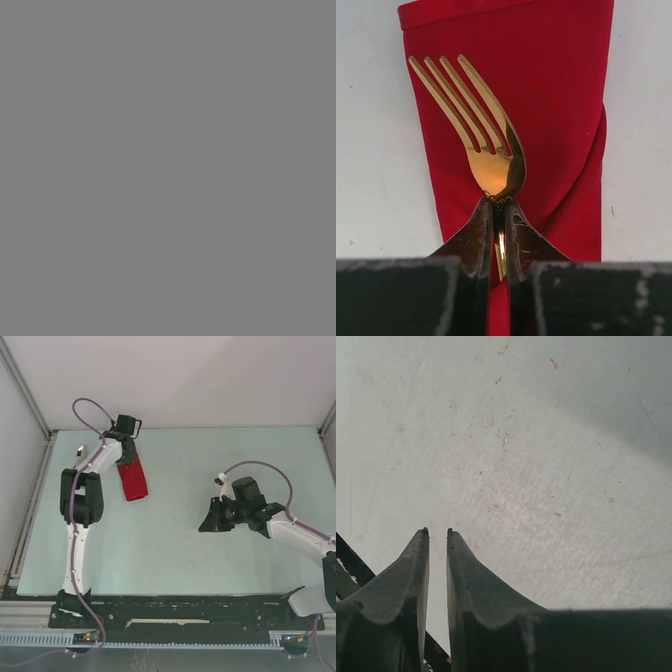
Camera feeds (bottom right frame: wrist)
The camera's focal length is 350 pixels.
Find the distance between the surface at column 560, row 404 and the camera.
[A] 8.3 inches
[B] 4.6 inches
Answer: A
Which has the larger distance to the camera, the surface at column 526, row 541 or the surface at column 591, row 400?
[A] the surface at column 526, row 541
[B] the surface at column 591, row 400
Answer: A
Quick one: depth of the surface at column 402, row 523?
[A] 24.0 inches
[B] 11.8 inches
[C] 48.6 inches
[D] 5.8 inches
Answer: B
